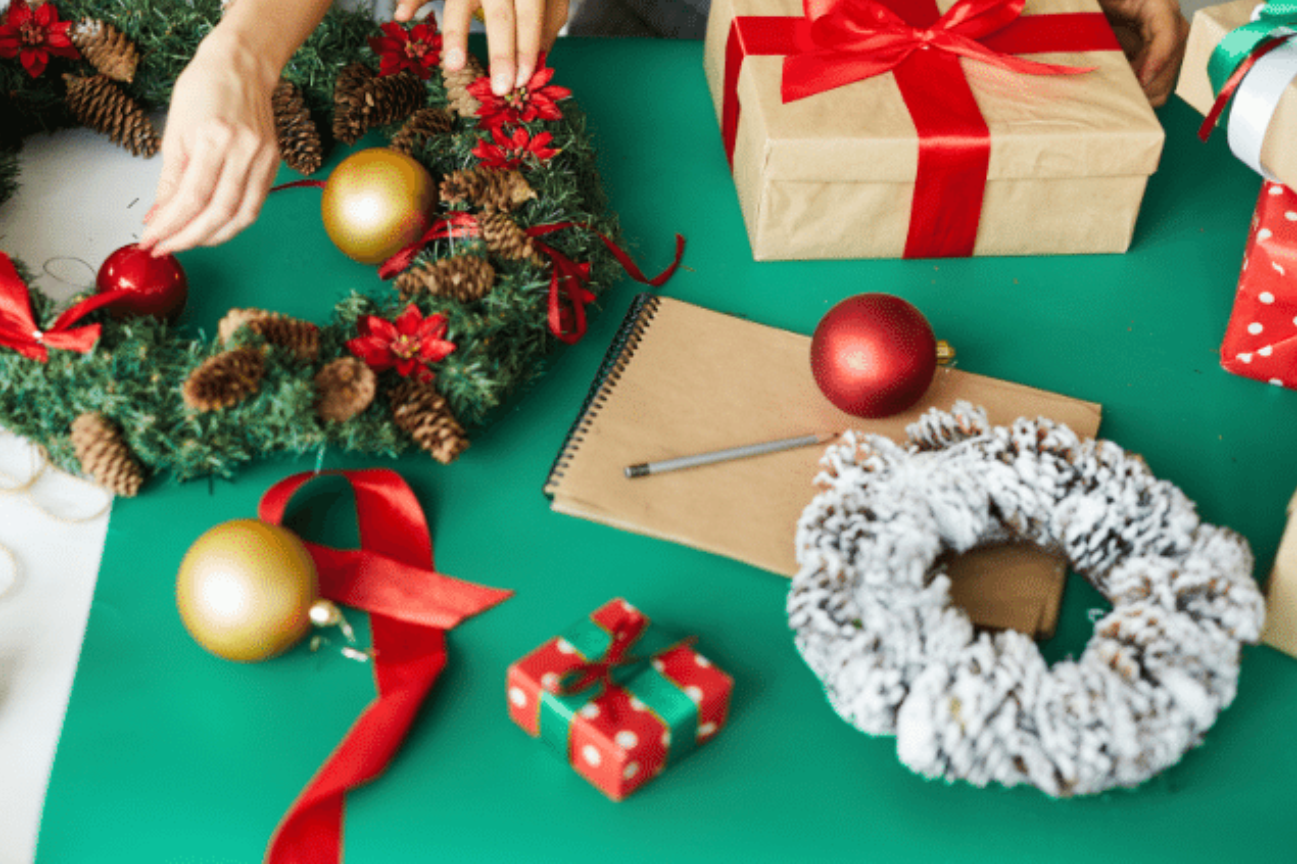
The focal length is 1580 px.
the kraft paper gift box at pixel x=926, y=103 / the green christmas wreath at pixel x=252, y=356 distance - 15.4 in
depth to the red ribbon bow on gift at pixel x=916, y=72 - 34.5 in
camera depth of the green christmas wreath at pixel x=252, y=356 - 29.1 in
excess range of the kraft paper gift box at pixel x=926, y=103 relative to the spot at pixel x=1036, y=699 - 8.7 in
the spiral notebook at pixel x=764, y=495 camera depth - 29.9 in
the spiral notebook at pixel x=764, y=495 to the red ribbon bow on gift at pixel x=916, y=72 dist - 10.8 in
